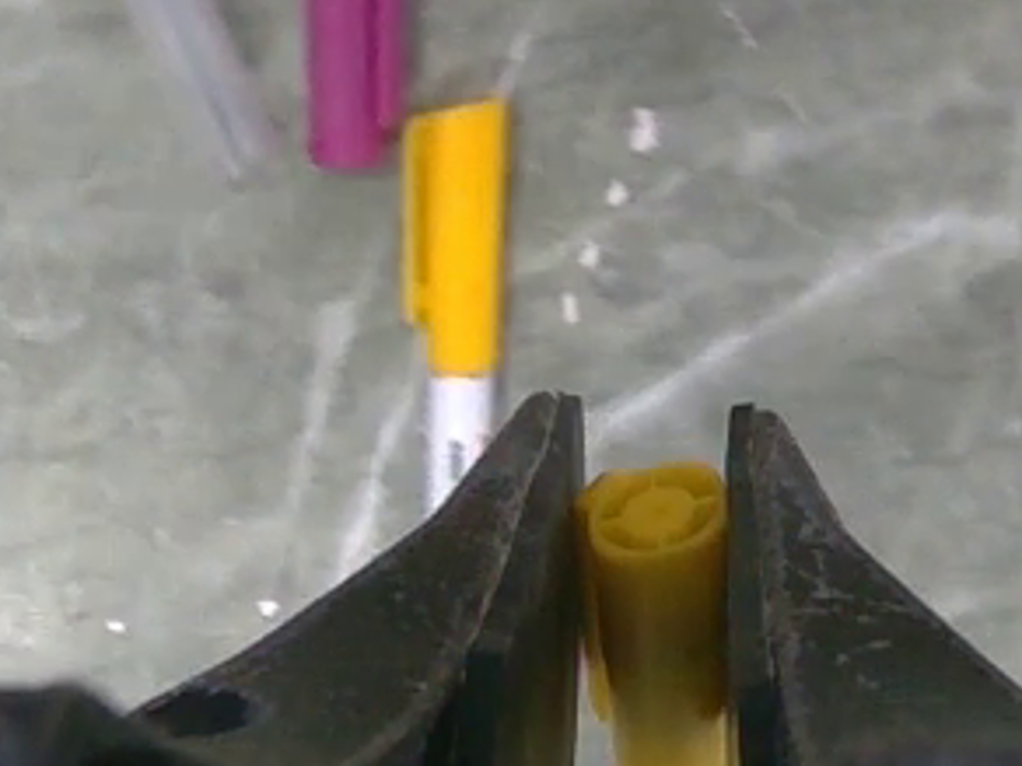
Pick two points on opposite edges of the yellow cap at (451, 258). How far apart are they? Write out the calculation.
Physical size ≈ 4.0 cm
Opposite edges: (448, 372), (457, 106)
Size in pixels = √((457 - 448)² + (372 - 106)²) = 266 px
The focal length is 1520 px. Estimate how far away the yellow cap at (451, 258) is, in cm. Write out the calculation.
Distance from the camera = focal length × physical size / size in pixels = 1520 × 4.0 / 266 = 22.9 cm
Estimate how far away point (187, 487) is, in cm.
23.2
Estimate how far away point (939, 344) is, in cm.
26.0
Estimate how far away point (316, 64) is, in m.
0.217
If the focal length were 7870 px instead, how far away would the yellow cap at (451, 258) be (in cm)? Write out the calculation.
Distance from the camera = focal length × physical size / size in pixels = 7870 × 4.0 / 266 = 118.3 cm
